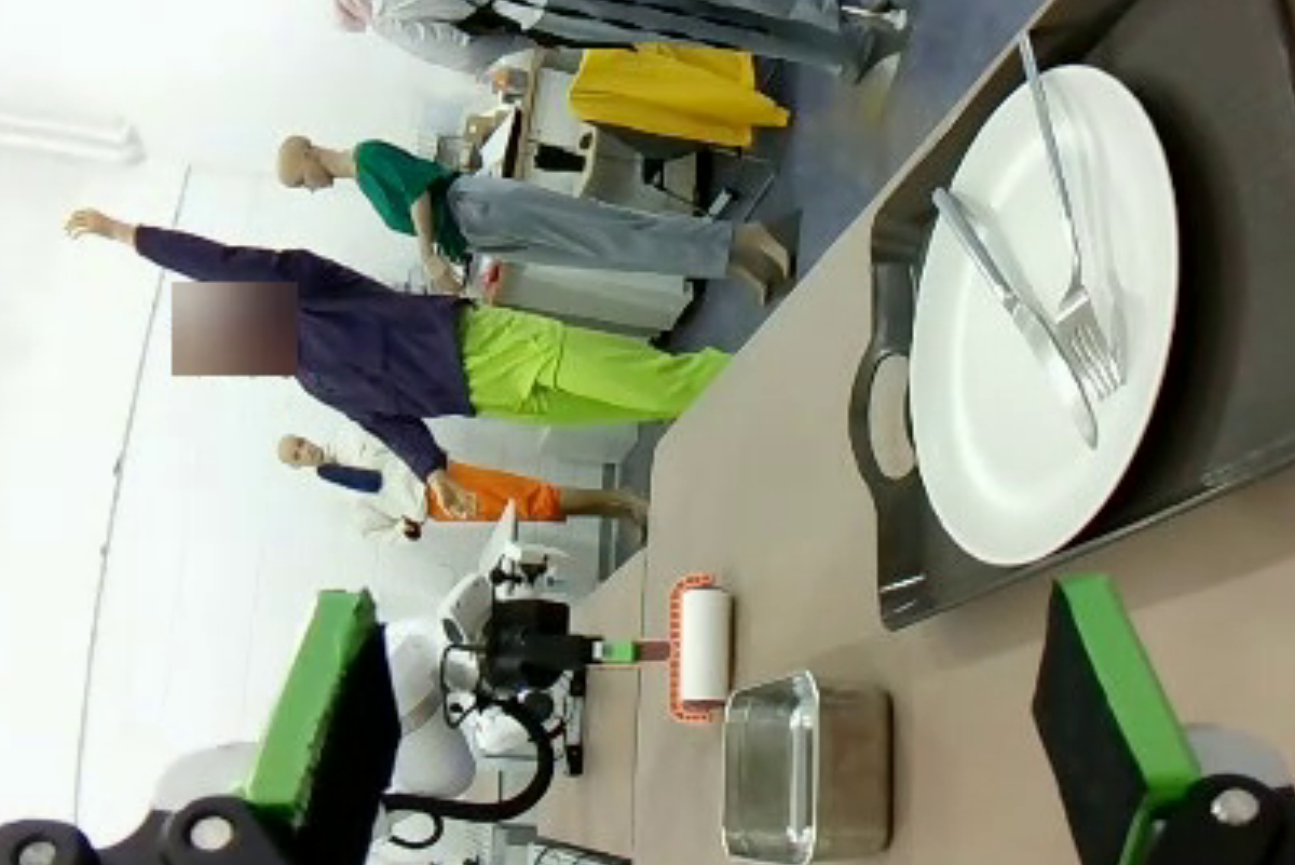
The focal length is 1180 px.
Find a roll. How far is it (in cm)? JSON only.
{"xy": [710, 607], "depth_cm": 102.8}
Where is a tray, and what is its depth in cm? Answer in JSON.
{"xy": [1170, 4], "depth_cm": 53.7}
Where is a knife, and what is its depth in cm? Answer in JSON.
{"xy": [1053, 361], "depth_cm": 57.7}
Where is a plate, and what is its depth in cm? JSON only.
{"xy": [1011, 474], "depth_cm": 59.4}
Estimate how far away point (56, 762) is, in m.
3.896
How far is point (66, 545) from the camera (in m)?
4.274
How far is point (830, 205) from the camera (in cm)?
327.7
